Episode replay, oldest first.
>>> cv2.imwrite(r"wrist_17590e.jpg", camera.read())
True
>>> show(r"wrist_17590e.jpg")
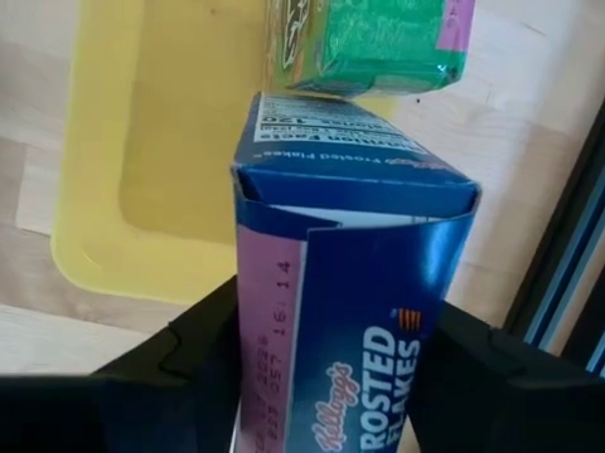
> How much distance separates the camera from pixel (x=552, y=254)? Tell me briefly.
Roughly 26.8 cm.
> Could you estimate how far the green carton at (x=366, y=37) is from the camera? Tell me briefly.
Maybe 9.7 cm.
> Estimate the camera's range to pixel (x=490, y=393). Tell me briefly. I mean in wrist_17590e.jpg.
It's 6.2 cm away.
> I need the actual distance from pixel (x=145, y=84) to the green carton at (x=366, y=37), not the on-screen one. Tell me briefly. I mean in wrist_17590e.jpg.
Straight line: 15.3 cm.
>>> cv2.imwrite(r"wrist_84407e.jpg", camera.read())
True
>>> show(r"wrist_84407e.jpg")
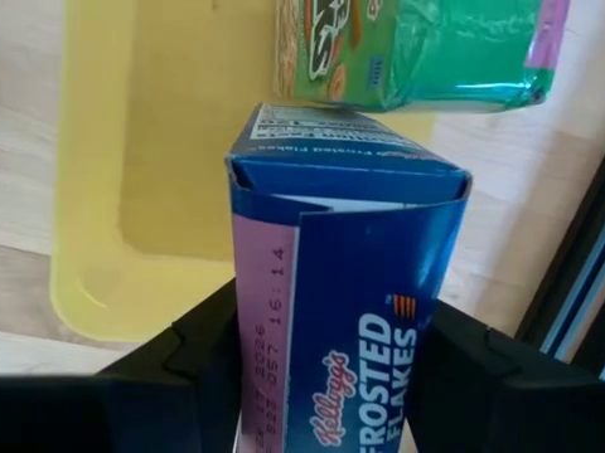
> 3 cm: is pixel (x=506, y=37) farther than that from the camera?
Yes.
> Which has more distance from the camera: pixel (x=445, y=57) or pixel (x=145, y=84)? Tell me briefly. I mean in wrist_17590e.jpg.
The more distant is pixel (x=145, y=84).
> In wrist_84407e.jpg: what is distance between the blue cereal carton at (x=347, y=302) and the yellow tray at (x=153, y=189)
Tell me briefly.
approx 15.8 cm
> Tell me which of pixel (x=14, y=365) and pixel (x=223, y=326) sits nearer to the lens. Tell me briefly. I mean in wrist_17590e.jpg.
Should be pixel (x=223, y=326).
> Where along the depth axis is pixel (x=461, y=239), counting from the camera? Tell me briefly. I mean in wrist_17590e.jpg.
Maybe 6.8 cm.
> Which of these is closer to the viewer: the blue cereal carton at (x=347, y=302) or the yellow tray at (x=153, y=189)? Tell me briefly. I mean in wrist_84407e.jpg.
It looks like the blue cereal carton is nearer.
